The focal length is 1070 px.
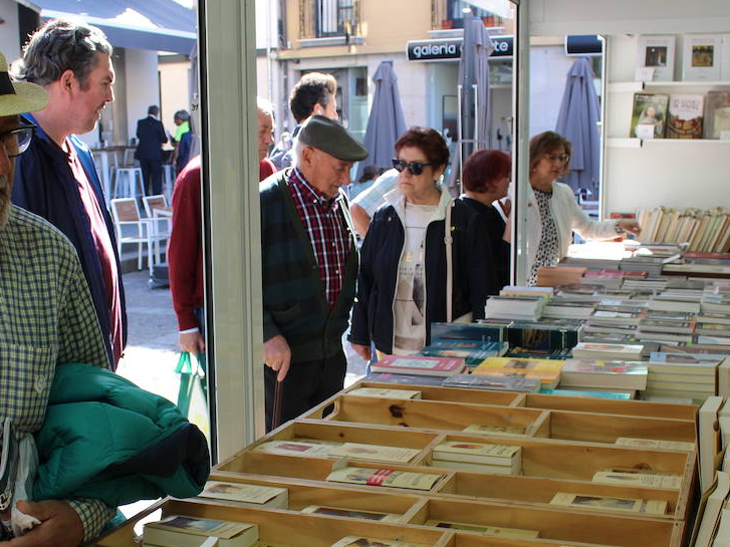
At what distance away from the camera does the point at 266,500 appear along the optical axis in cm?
218

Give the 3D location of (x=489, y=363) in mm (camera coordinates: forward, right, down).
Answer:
(3334, 385, 281)

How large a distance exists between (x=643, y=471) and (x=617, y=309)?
1871 mm

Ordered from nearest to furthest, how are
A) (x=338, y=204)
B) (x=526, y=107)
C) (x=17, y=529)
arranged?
(x=17, y=529) < (x=338, y=204) < (x=526, y=107)

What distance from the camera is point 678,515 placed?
1.97m

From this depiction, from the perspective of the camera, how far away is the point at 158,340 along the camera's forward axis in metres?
8.49

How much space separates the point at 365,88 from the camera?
25.3 m

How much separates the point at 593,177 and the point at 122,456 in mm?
14257

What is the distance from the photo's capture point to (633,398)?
2933 millimetres

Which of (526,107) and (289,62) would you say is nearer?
(526,107)

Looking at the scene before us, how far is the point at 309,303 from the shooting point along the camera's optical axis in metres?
4.05

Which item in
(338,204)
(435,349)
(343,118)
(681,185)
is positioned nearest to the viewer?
(435,349)

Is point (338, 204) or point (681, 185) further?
point (681, 185)

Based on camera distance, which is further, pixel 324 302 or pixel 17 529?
pixel 324 302

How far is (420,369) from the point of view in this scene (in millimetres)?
3269

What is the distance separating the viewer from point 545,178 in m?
6.70

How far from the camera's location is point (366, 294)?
16.6ft

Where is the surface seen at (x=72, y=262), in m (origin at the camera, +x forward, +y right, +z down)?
(2.01, -0.55, -0.02)

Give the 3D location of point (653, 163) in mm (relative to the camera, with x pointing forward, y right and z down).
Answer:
(8723, 2292, -873)

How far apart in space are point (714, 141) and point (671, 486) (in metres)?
6.60

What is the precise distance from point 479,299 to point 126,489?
3.27 meters

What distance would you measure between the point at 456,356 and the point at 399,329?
155 centimetres

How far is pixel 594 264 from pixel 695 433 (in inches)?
151
